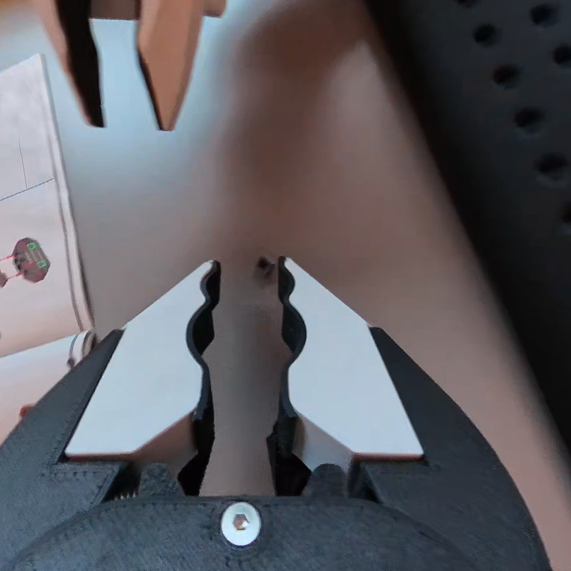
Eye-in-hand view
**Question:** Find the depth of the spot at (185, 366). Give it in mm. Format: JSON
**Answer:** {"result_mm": 80}

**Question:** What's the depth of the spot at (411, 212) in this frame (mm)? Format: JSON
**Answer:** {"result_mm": 168}

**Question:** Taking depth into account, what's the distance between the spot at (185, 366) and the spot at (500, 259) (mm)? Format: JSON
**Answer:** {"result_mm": 135}

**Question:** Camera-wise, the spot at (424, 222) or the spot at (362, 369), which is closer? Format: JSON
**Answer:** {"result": "spot at (362, 369)"}

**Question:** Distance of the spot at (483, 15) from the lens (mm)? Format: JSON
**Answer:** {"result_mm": 158}

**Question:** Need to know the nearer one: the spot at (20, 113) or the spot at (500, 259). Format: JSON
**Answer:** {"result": "spot at (500, 259)"}

